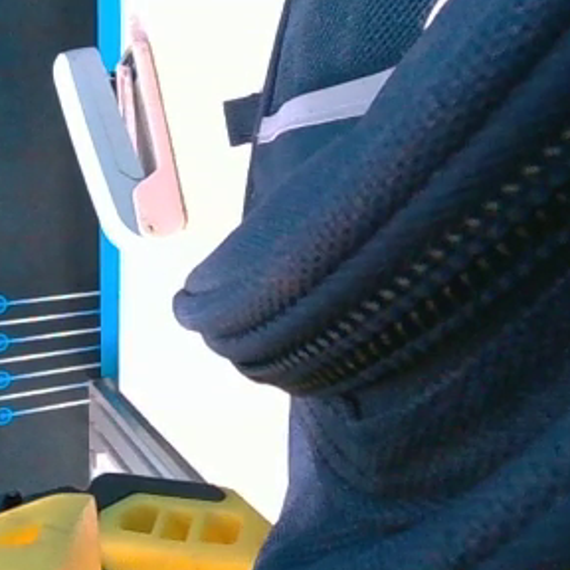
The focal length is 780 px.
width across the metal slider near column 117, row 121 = 6.6 centimeters.
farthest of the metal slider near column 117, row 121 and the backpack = The metal slider.
